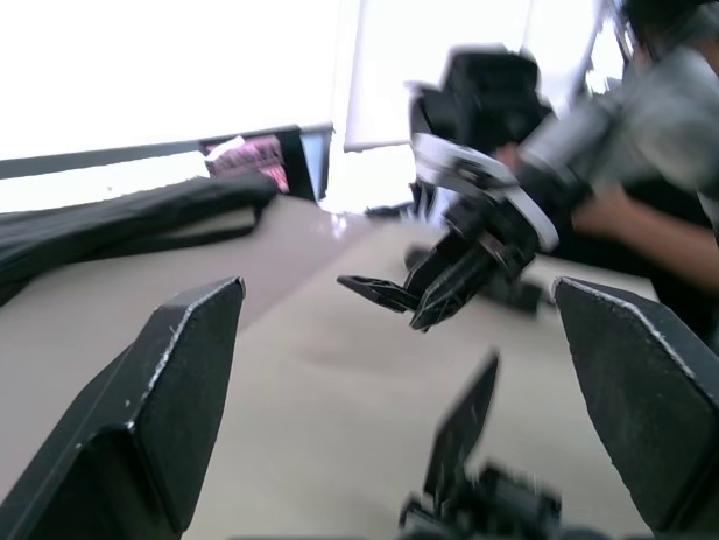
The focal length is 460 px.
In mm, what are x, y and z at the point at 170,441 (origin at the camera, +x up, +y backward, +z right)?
(-25, -66, -27)

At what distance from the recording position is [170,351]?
0.221 ft

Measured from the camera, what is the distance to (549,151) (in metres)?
0.293

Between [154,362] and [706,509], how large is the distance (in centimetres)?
7.9

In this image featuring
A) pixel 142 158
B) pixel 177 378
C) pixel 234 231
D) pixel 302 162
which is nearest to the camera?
pixel 177 378

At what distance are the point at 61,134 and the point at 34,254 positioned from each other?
0.390 meters

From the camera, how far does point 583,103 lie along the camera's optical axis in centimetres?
30.7

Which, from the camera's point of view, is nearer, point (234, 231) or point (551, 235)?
point (551, 235)

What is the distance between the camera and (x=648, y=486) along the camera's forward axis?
70 mm

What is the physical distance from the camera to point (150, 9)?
860 mm

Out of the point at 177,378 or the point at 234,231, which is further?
the point at 234,231

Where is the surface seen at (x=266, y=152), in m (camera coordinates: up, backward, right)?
(0.260, -1.013, -0.205)

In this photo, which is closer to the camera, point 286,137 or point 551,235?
point 551,235

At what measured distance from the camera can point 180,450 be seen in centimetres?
6.9

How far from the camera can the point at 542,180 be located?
29.0cm

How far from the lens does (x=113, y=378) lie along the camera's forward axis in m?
0.064

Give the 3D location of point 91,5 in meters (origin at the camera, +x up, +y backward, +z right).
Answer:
(0.447, -0.770, -0.453)

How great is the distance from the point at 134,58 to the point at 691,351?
0.995 meters

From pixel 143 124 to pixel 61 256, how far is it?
478 millimetres

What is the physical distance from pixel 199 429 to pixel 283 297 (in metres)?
0.420

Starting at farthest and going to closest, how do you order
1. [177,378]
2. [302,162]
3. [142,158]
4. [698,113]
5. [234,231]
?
[302,162]
[142,158]
[234,231]
[698,113]
[177,378]

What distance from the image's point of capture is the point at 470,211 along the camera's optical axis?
296 millimetres

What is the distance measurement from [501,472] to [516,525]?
0.085ft
